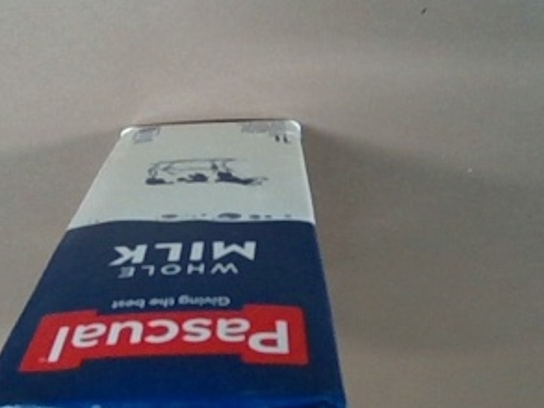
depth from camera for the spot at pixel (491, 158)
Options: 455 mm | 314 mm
314 mm
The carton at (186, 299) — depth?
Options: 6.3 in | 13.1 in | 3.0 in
6.3 in
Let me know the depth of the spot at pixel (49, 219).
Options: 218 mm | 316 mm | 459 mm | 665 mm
316 mm
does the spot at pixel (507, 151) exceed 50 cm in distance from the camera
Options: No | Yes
No
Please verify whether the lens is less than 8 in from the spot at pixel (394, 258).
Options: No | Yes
No
